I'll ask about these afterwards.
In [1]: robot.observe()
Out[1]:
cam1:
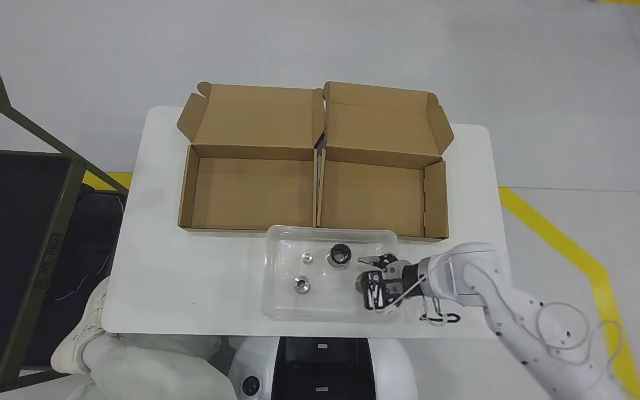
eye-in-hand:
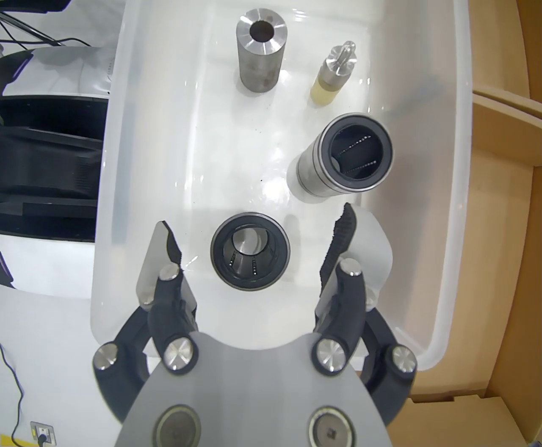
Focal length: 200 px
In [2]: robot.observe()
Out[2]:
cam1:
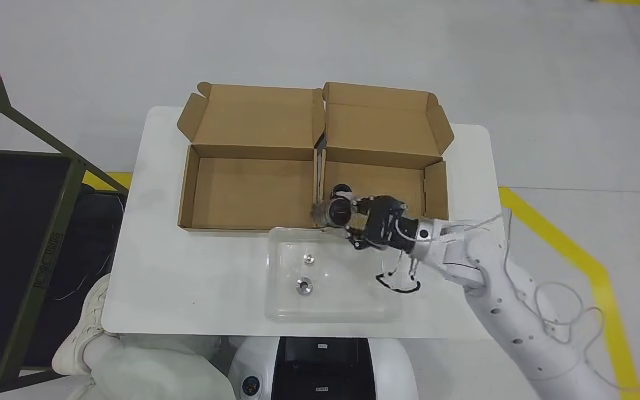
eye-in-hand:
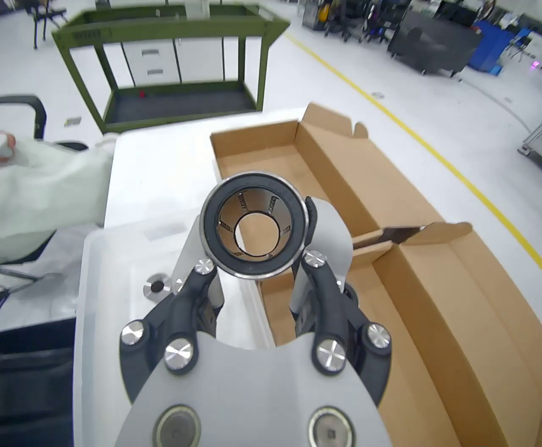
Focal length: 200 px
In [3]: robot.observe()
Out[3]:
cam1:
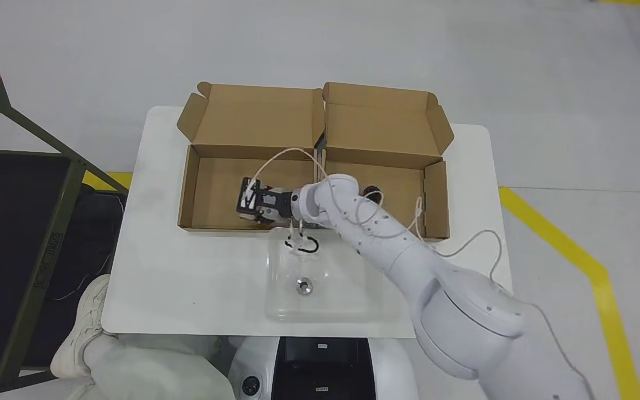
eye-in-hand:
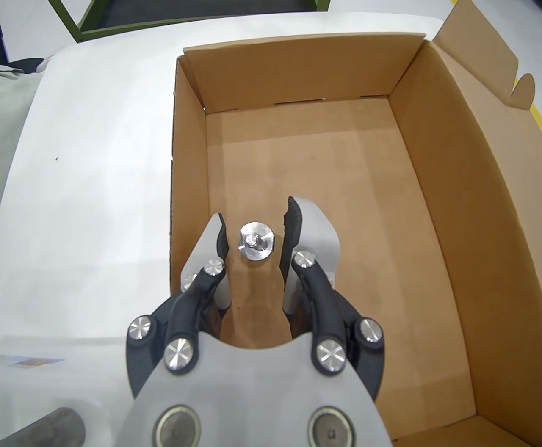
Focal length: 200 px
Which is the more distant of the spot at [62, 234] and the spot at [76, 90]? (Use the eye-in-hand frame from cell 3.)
It's the spot at [76, 90].
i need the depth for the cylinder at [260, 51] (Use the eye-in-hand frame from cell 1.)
Somewhere near 14.0 cm.
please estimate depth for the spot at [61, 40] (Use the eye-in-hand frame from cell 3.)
About 44.2 cm.
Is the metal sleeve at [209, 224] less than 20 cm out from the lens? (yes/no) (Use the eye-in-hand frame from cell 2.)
Yes.
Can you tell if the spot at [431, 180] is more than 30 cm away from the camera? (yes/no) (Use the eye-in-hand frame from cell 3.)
No.
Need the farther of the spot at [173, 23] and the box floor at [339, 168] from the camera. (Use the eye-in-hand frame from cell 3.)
The more distant is the spot at [173, 23].
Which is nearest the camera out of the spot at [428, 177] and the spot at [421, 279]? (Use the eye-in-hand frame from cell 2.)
The closer one is the spot at [421, 279].
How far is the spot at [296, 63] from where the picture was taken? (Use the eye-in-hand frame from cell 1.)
The spot at [296, 63] sits about 19.3 cm away.
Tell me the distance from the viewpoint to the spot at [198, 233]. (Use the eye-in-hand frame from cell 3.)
It's 15.2 cm away.
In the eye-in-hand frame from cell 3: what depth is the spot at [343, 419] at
It's roughly 4.6 cm from the lens.
